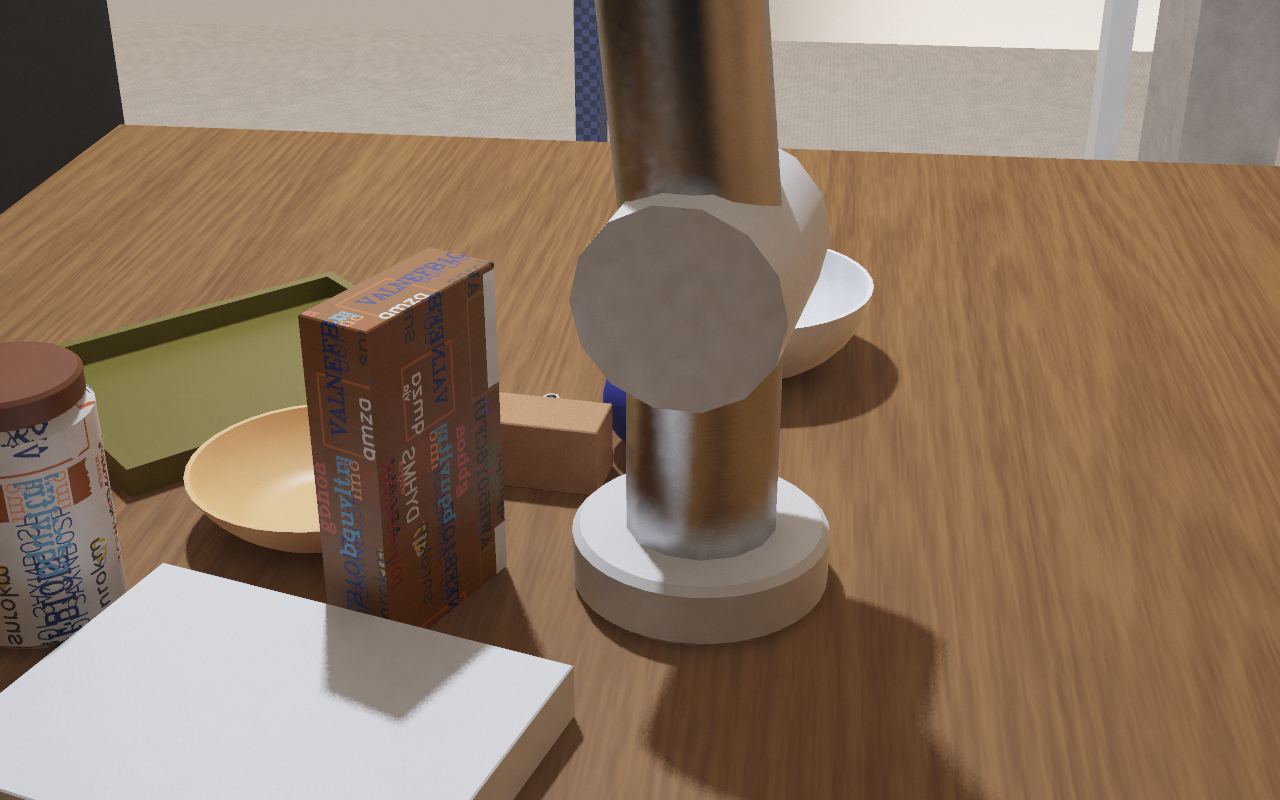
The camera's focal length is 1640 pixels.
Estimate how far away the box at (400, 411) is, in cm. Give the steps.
Actual size ≈ 17.7 cm
Edge pixels: (394, 265), (410, 624)
Apparent size = √((410 - 394)² + (624 - 265)²) = 359 px
Depth = focal length × actual size / apparent size = 1640 × 17.7 / 359 = 80.9 cm
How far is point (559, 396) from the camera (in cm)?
106.2
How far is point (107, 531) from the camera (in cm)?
81.5
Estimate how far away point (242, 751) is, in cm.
69.7
